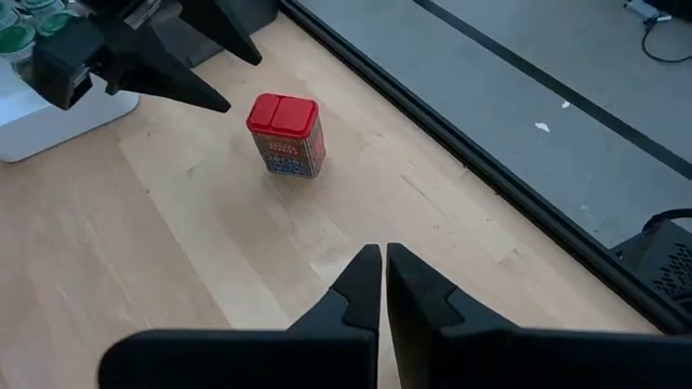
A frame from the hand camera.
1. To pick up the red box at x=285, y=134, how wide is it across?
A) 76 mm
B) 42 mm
A)
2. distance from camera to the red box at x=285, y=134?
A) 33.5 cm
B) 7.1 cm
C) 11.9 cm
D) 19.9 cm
A)
